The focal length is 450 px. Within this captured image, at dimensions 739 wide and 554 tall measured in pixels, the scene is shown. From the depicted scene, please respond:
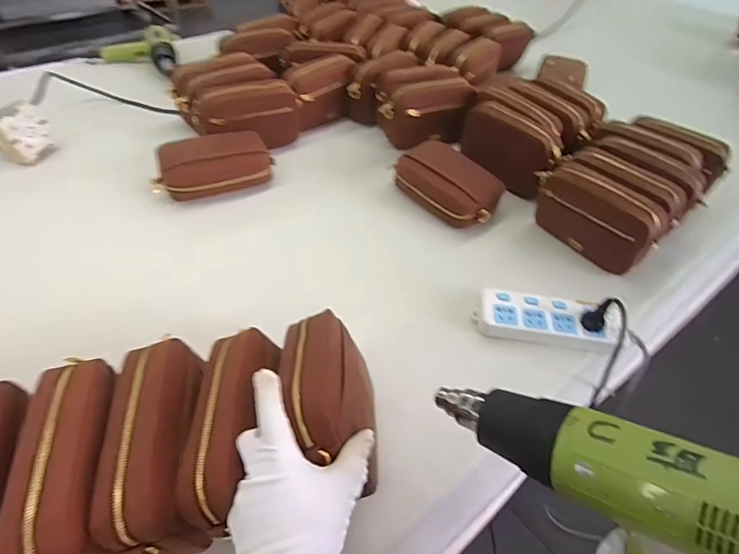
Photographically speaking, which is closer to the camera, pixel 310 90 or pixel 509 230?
pixel 509 230

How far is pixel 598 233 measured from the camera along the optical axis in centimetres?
71.3

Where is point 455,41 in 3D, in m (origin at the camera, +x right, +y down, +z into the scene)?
(0.187, -0.514, 0.984)

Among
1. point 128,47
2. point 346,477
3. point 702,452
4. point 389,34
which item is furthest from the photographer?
point 128,47

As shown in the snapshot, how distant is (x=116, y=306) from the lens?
0.687 metres

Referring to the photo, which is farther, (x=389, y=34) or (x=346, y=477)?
(x=389, y=34)

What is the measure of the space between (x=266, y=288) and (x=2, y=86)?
2.773 ft

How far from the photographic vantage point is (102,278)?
2.240ft

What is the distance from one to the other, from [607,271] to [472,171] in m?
0.277

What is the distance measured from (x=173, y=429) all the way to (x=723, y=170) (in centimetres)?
86.3

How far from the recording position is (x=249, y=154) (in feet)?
2.608

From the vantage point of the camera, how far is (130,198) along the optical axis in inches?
29.90

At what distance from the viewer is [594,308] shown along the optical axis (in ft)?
2.026

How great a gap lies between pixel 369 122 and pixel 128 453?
0.800m

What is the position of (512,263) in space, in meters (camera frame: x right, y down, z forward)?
(0.248, -0.023, 0.782)

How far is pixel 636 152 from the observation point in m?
0.760

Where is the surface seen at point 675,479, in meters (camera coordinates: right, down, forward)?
(0.195, 0.129, 0.288)

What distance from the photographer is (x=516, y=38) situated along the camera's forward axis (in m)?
1.099

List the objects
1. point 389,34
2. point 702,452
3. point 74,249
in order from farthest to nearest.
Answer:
point 389,34 → point 74,249 → point 702,452

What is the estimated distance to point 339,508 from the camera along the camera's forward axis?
34.5 centimetres

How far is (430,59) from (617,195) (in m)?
0.554

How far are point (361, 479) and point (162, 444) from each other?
17.7cm

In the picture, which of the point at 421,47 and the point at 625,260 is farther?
the point at 421,47
